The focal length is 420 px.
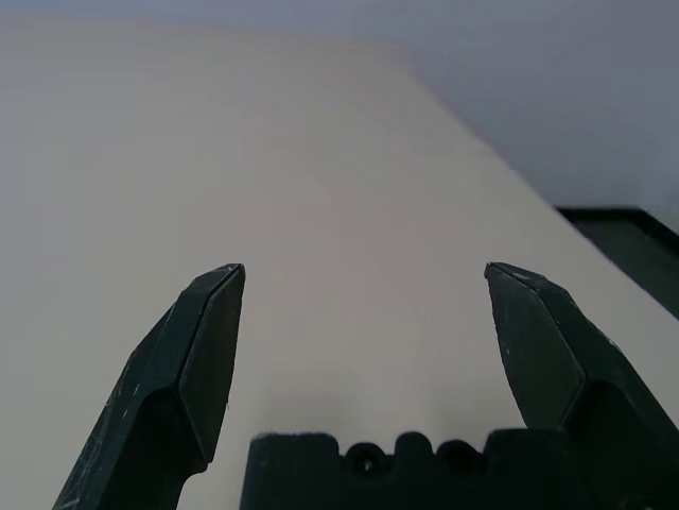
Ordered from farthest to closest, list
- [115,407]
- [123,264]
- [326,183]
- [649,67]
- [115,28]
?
[649,67] > [115,28] > [326,183] > [123,264] > [115,407]

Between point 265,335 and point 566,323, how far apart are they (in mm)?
148

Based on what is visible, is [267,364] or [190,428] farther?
[267,364]

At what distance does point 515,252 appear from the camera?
27.8cm

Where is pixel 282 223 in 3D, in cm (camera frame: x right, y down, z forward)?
(-3.5, -2.1, 28.6)

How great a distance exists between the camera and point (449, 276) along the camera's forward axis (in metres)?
0.251

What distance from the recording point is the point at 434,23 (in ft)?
2.633

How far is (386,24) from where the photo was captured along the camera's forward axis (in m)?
0.774

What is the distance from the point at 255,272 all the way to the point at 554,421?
18.6cm

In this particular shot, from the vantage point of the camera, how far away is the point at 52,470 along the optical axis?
150 mm

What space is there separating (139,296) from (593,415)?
21.1 centimetres

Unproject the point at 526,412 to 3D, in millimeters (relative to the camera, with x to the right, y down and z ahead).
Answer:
(44, 36, 94)

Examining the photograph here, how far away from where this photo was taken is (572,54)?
0.952 m

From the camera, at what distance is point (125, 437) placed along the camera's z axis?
66mm

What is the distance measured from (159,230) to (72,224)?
0.188 feet

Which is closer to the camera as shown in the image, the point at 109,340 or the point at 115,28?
the point at 109,340

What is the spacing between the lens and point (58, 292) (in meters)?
0.220

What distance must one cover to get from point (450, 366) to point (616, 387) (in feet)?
0.426

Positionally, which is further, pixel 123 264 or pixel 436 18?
pixel 436 18

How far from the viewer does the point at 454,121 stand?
48.6 centimetres

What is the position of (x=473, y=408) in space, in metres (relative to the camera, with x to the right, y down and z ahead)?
(0.060, 0.066, 0.179)

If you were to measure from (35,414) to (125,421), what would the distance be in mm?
135

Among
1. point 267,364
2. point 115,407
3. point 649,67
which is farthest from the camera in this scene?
point 649,67
